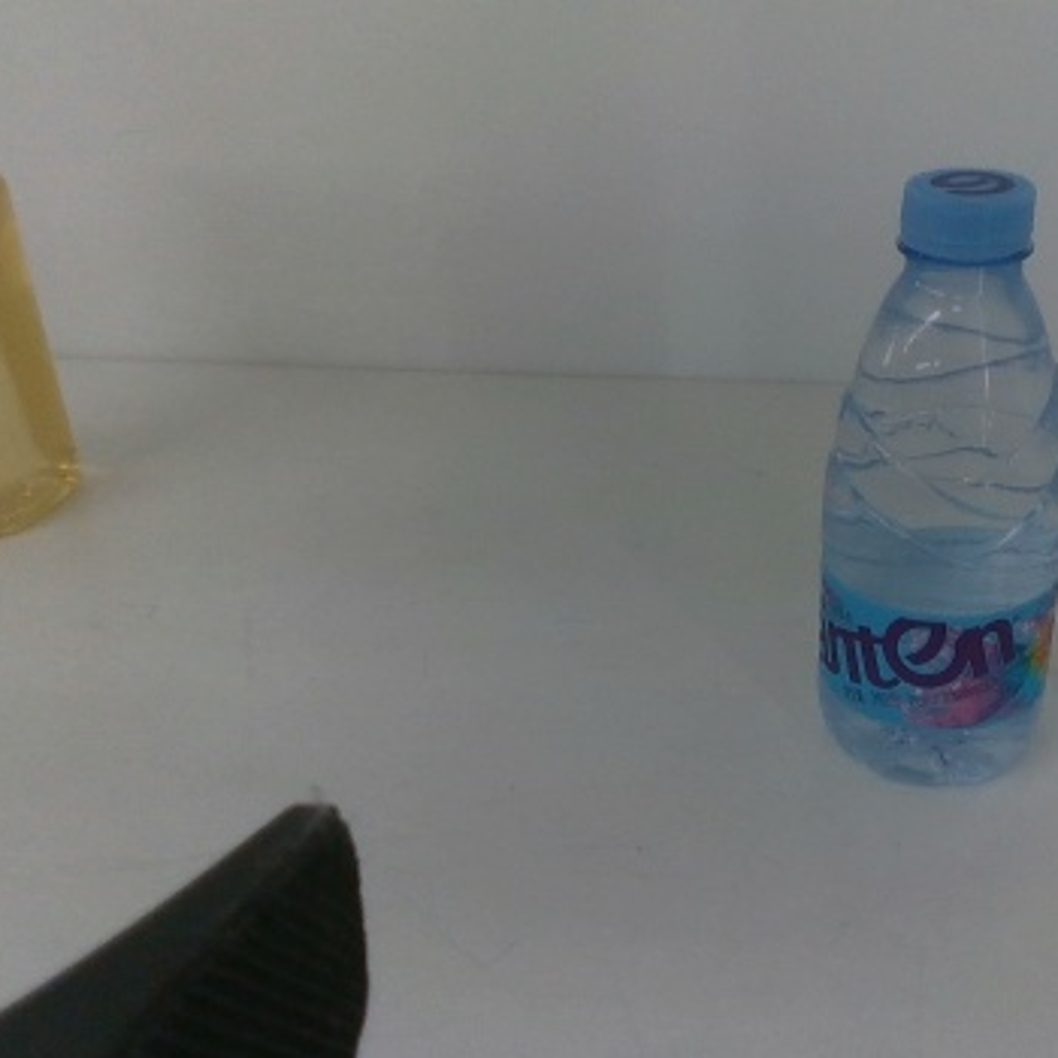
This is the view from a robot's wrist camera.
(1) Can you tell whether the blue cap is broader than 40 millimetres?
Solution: No
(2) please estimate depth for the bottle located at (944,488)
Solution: 341 millimetres
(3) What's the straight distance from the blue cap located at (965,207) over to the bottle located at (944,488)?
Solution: 69 millimetres
